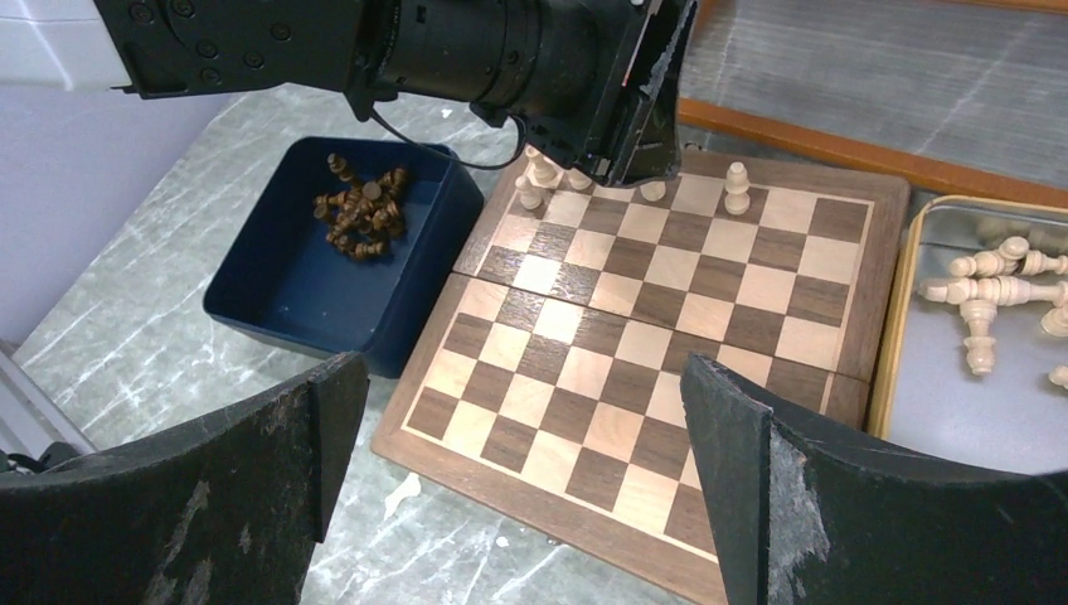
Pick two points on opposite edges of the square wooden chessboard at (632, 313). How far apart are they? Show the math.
Real size ≈ 29.1 cm
Edges: (470, 237), (861, 421)
Size in pixels = √((861 - 470)² + (421 - 237)²) = 432 px
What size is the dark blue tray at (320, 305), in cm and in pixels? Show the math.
Real size ≈ 19.4 cm
Edges: (295, 349), (397, 142)
Size in pixels = √((397 - 295)² + (349 - 142)²) = 231 px
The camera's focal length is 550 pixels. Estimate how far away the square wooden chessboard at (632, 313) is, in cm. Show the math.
Depth = focal length × real size / size in pixels = 550 × 29.1 / 432 = 37.0 cm
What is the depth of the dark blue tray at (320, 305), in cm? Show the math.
Depth = focal length × real size / size in pixels = 550 × 19.4 / 231 = 46.2 cm
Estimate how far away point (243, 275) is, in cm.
47.5
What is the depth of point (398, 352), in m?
0.403
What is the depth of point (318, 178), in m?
0.532
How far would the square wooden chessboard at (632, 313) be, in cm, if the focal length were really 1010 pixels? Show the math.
Depth = focal length × real size / size in pixels = 1010 × 29.1 / 432 = 68.0 cm
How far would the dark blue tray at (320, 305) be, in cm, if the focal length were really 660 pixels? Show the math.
Depth = focal length × real size / size in pixels = 660 × 19.4 / 231 = 55.4 cm
